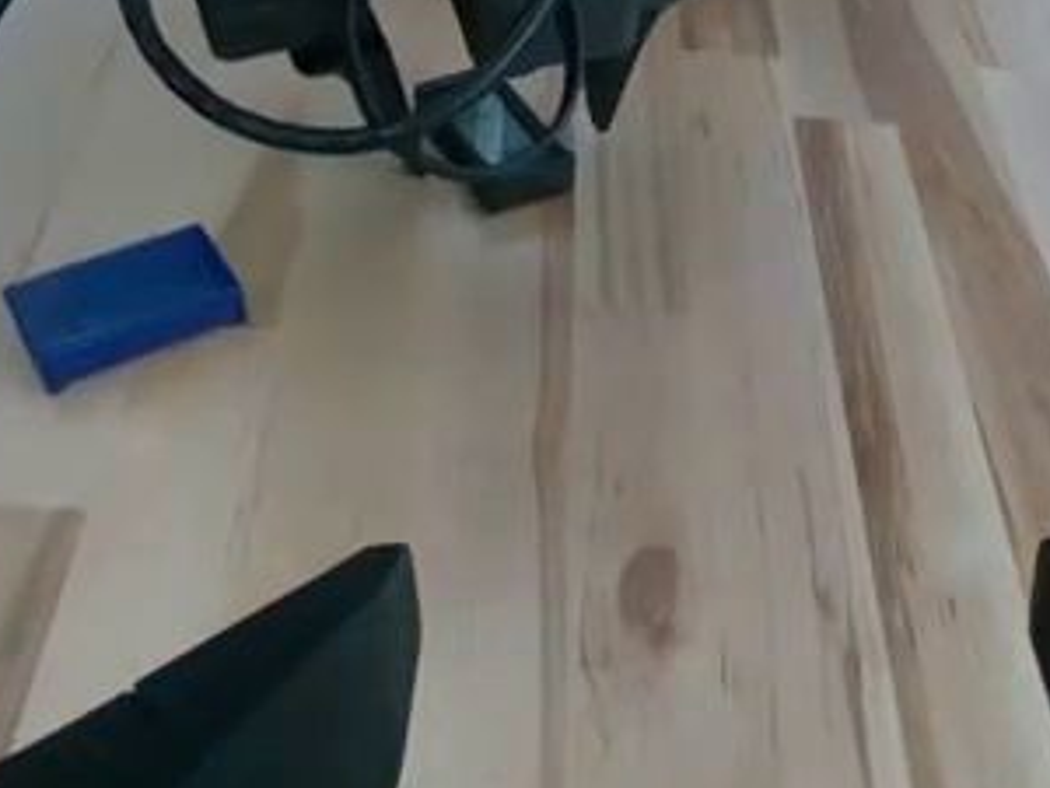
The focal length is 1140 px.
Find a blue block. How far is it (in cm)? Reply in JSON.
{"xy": [124, 302], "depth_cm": 33.9}
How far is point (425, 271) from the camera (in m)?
0.383
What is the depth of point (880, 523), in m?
0.340
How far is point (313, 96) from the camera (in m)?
0.435
